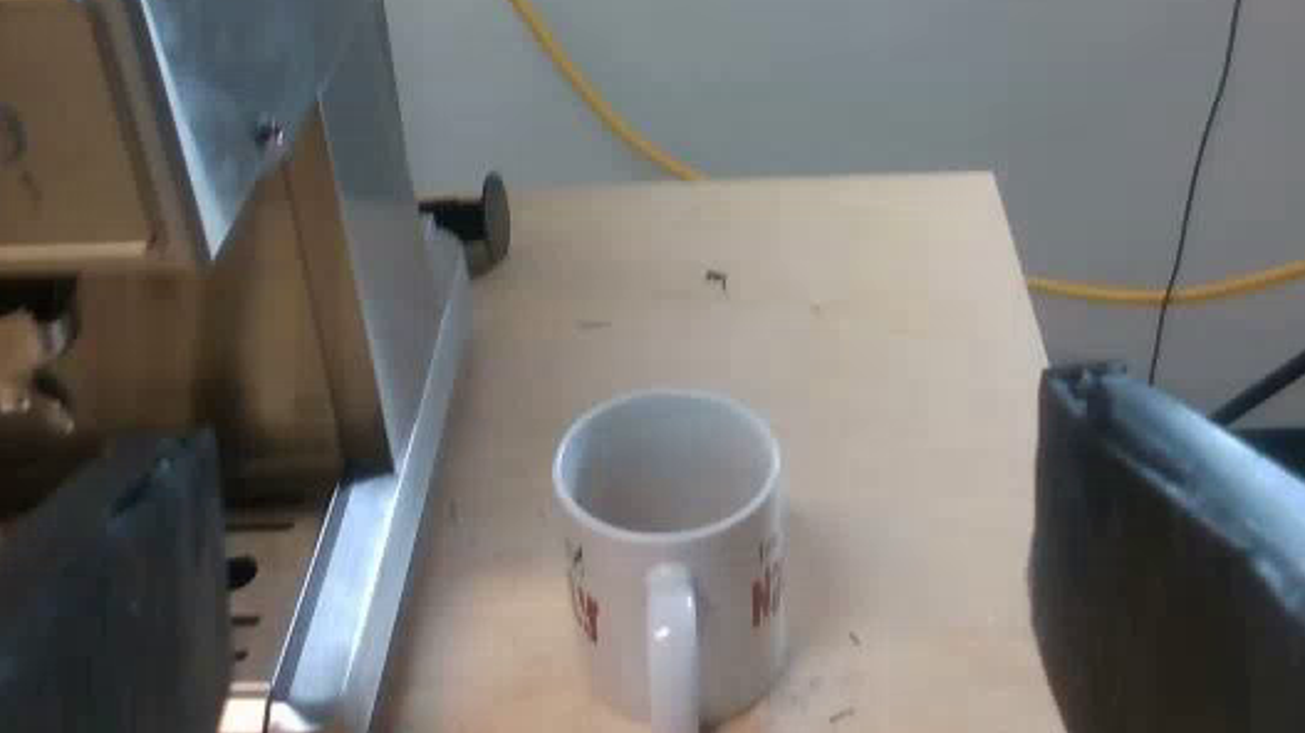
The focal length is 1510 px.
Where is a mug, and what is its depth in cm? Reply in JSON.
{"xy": [667, 476], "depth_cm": 58.3}
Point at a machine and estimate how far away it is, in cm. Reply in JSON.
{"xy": [95, 184], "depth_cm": 41.8}
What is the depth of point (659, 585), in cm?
50.5
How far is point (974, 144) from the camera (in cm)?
141.6
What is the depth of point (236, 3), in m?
0.463
